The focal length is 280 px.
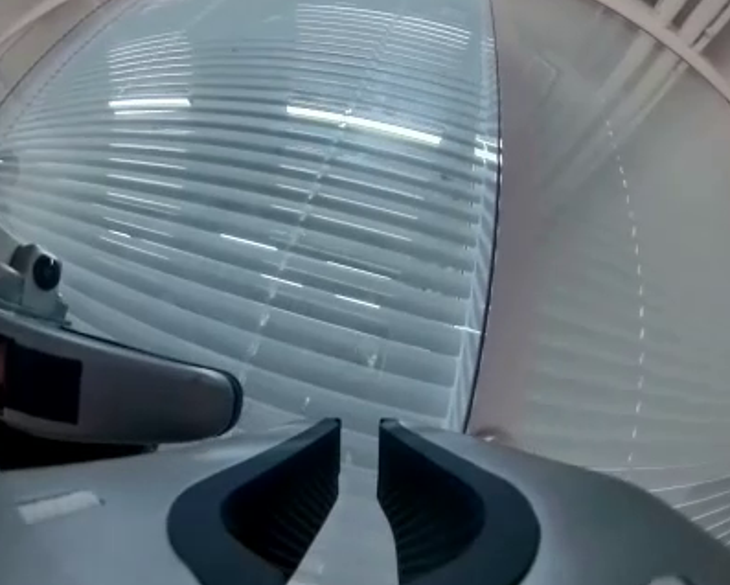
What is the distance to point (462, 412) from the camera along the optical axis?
0.555 ft

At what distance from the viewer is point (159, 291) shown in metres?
0.196

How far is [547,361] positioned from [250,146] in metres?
0.316

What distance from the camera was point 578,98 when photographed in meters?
0.273

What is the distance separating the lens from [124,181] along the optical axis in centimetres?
22.1

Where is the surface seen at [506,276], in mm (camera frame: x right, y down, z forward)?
(105, -11, 193)

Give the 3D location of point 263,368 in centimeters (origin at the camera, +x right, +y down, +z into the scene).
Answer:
(-7.0, 5.4, 18.4)

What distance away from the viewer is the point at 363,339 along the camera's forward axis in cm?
19.3

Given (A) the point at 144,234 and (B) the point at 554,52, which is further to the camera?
(B) the point at 554,52

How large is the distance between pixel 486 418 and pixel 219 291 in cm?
20.9

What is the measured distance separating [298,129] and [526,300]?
0.828 ft

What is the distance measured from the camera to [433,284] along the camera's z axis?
0.204m

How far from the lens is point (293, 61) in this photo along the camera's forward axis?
27.2 centimetres

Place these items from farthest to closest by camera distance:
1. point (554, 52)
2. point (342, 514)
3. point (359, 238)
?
point (554, 52), point (359, 238), point (342, 514)

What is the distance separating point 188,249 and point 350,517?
23.6 cm

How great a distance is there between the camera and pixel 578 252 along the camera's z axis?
0.211m

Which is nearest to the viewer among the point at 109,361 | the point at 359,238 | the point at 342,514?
the point at 109,361

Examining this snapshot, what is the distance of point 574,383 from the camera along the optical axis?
0.596ft

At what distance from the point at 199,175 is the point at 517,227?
0.938 feet

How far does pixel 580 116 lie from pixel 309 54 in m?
0.349

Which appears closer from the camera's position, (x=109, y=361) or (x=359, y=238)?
(x=109, y=361)

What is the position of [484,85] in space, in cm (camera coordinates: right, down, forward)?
(14.3, -24.4, 26.9)
